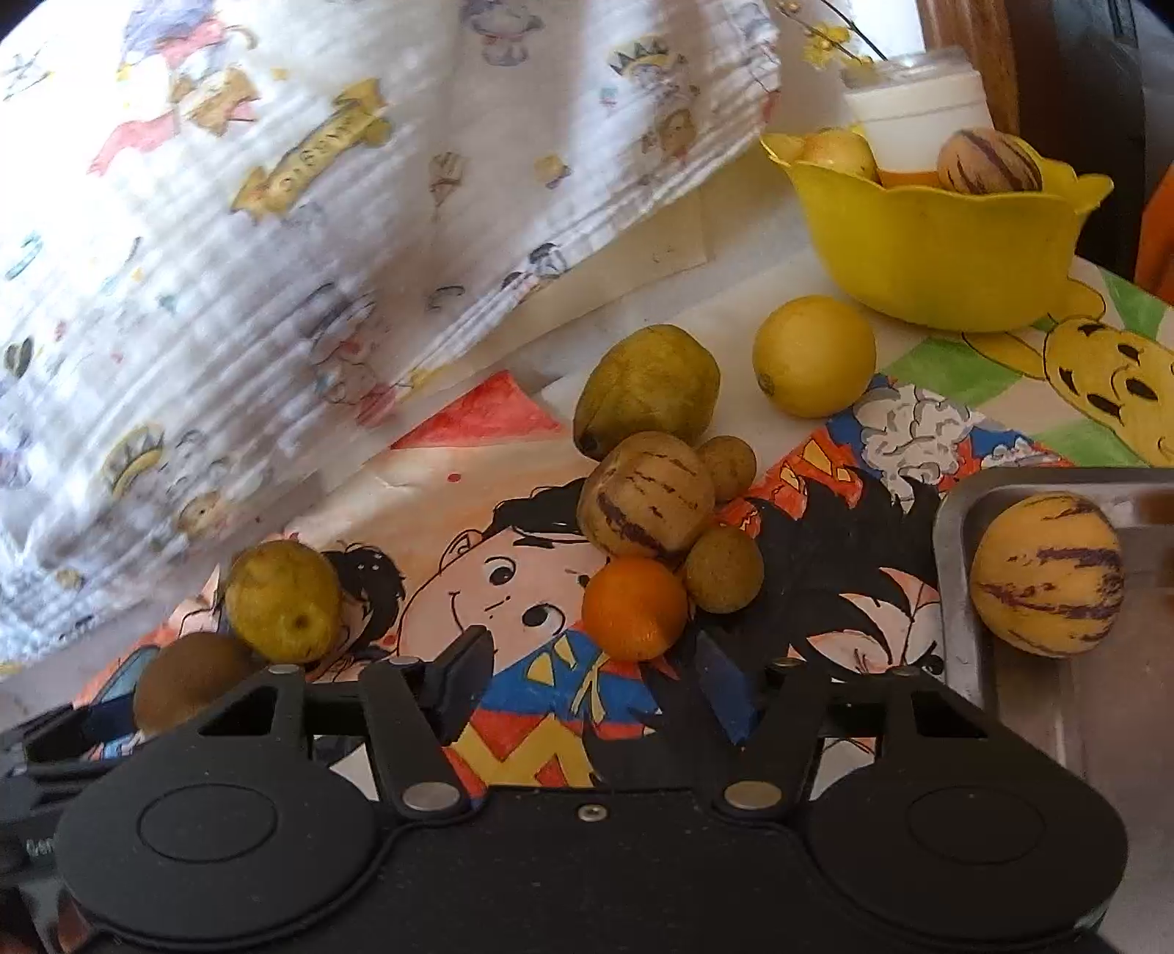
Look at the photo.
How about the small orange mandarin, does it exceed 2.1 cm across? (yes/no)
Yes
Please compare the yellow lemon @ (x=817, y=346) and the striped pale melon fruit @ (x=1045, y=571) and say which is nearer to the camera. Reply in plain English.
Measured from the camera, the closer of the yellow lemon @ (x=817, y=346) and the striped pale melon fruit @ (x=1045, y=571) is the striped pale melon fruit.
How do the yellow plastic bowl and the small orange mandarin compare, which is closer to the camera? Reply in plain English.
Depth-wise, of the yellow plastic bowl and the small orange mandarin, the nearer is the small orange mandarin.
